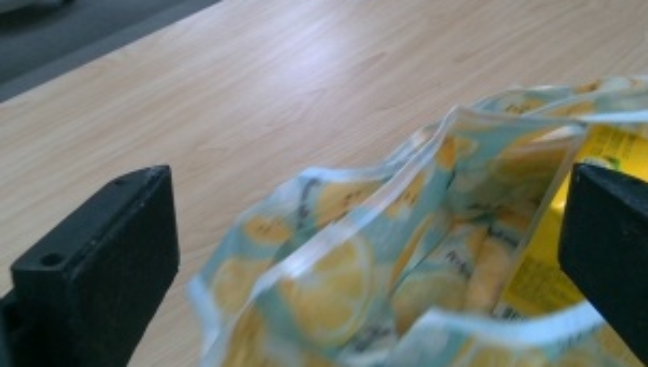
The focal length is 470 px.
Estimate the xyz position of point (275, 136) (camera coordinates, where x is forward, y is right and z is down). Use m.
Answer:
(0.361, -0.038, -0.037)

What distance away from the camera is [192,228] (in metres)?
0.313

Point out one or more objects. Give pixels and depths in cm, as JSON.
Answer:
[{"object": "yellow packet", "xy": [631, 153], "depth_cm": 19.4}]

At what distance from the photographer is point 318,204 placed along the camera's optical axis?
0.254 m

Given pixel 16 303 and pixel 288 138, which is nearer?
pixel 16 303

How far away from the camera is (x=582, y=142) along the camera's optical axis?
20.6 centimetres

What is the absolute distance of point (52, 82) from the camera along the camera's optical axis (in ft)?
1.373

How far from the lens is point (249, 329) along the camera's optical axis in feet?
0.604

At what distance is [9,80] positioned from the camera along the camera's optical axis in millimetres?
1367

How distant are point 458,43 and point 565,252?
1.192 feet

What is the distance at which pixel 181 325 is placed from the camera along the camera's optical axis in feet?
0.894

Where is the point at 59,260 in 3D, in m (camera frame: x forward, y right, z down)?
(0.064, -0.036, 0.011)

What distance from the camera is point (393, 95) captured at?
383 millimetres

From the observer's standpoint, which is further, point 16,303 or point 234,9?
point 234,9

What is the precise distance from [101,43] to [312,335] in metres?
1.537

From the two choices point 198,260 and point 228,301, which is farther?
point 198,260

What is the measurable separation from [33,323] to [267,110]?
32.8 centimetres

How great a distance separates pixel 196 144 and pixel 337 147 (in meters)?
0.110
